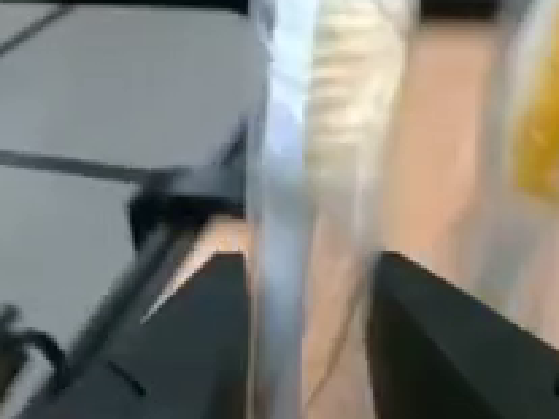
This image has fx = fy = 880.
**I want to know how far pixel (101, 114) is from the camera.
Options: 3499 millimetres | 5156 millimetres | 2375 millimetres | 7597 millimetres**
2375 millimetres

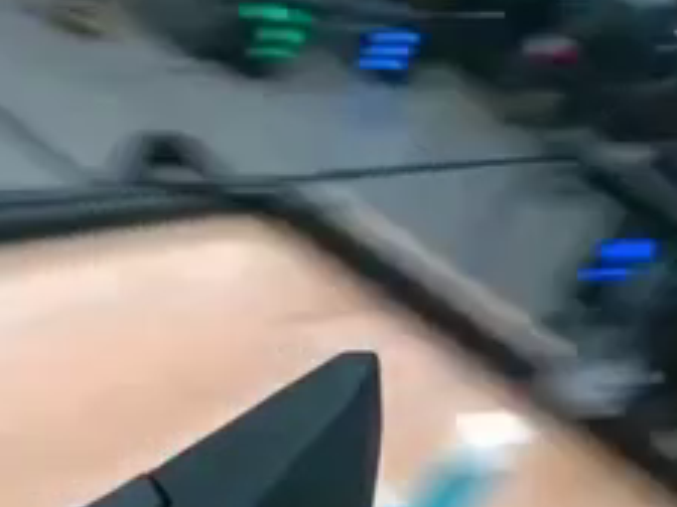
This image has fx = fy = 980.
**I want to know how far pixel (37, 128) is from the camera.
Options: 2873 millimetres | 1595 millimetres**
2873 millimetres

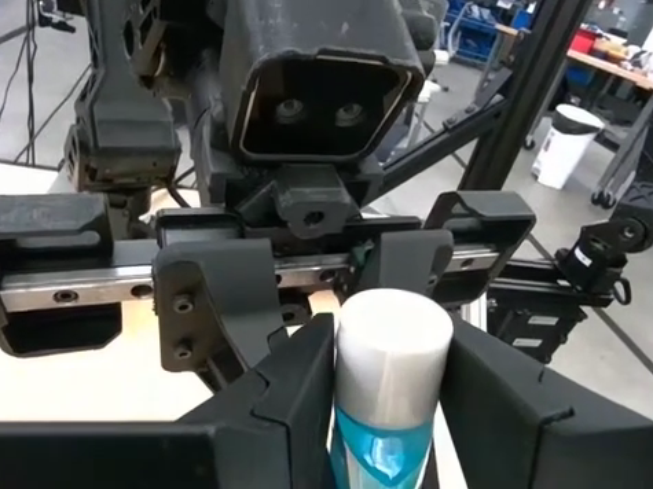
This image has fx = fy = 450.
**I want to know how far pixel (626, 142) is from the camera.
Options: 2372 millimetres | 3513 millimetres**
3513 millimetres

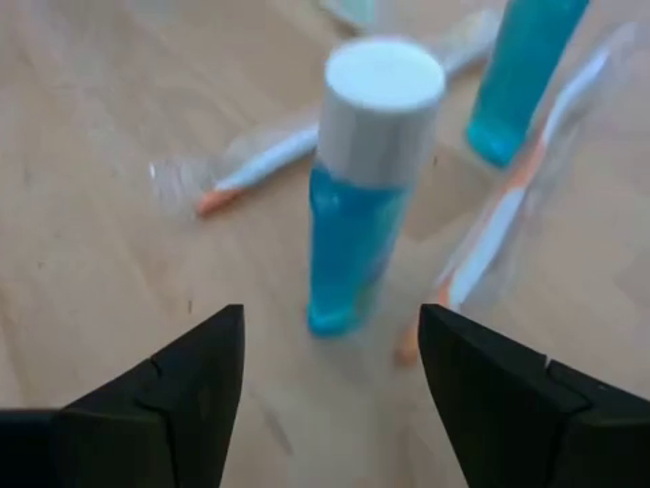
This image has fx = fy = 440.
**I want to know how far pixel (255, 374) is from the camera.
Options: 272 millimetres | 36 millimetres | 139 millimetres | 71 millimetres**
139 millimetres

